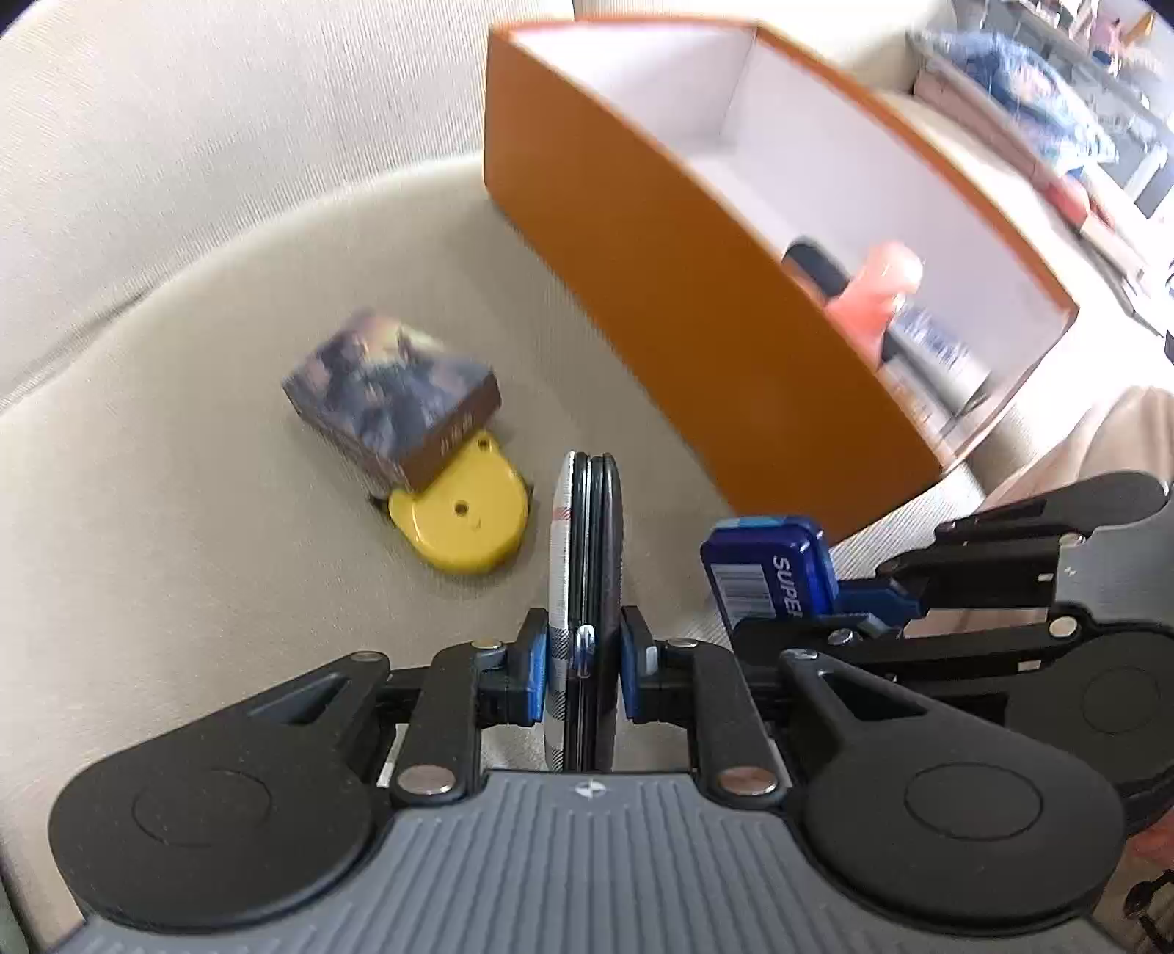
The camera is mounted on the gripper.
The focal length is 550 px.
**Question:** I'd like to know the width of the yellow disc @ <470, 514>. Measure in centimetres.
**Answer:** Approx. 5.4 cm

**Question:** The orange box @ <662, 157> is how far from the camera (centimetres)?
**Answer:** Approx. 18.2 cm

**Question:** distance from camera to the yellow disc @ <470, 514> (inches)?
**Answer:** Approx. 9.0 in

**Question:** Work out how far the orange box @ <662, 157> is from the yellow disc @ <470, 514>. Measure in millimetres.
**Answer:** Approx. 164 mm

